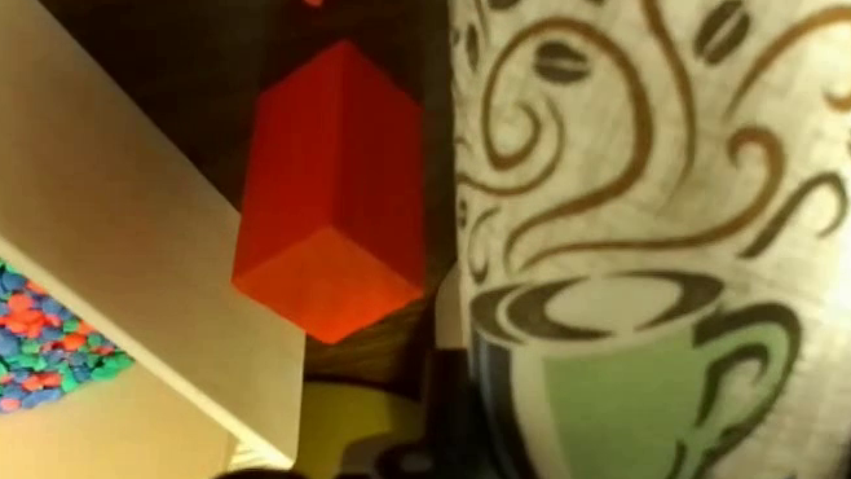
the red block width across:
37 millimeters
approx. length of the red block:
66 millimeters
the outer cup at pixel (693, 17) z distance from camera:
112 millimeters
